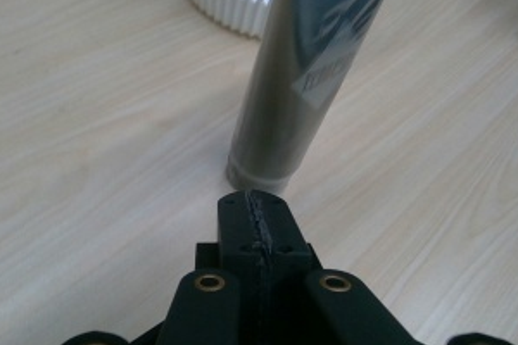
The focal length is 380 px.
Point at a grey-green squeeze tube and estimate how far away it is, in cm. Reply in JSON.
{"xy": [318, 21], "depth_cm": 13.2}
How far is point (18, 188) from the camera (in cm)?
19.9
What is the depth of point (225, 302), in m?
0.067
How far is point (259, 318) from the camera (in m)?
0.082
